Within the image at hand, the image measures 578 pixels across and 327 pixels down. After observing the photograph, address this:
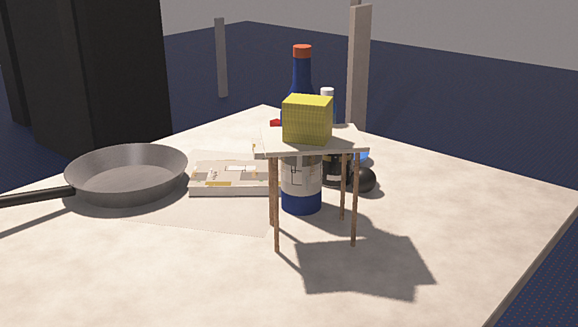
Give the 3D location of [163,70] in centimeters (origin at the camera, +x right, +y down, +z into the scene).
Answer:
(-65.6, -48.8, 284.4)

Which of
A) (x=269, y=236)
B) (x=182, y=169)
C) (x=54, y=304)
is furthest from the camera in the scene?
(x=182, y=169)

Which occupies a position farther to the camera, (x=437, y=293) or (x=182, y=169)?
(x=182, y=169)

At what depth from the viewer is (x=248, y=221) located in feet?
3.179

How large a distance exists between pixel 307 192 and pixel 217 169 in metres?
0.241

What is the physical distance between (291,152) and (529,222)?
469 millimetres

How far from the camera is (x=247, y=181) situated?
1.069m

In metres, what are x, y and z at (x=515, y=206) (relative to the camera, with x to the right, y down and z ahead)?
(0.426, 0.080, 1.019)

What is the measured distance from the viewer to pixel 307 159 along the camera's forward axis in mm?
943

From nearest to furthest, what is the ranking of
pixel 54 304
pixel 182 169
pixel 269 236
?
1. pixel 54 304
2. pixel 269 236
3. pixel 182 169

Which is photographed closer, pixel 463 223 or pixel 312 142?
pixel 312 142

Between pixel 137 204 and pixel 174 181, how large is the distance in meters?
0.082

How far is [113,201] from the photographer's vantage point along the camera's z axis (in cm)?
99.7

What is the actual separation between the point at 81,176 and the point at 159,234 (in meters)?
0.281

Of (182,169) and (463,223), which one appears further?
(182,169)

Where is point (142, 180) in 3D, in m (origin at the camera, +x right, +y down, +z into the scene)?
(-0.300, 0.036, 1.114)

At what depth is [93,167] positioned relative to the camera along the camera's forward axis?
114.2 centimetres

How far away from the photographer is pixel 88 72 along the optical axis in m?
2.583

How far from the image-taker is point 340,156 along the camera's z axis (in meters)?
1.056

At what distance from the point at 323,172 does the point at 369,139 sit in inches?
11.30

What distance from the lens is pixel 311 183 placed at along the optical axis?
37.97 inches

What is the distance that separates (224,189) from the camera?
3.456ft

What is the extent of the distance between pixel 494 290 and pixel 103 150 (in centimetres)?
82.1
